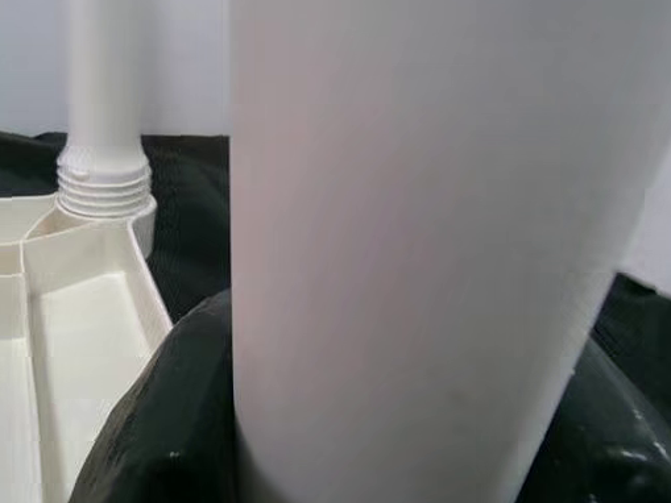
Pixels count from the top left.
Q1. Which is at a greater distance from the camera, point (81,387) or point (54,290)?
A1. point (54,290)

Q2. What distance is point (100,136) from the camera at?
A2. 37.4cm

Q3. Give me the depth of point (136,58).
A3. 36.5cm

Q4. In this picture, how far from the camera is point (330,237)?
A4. 5.2cm

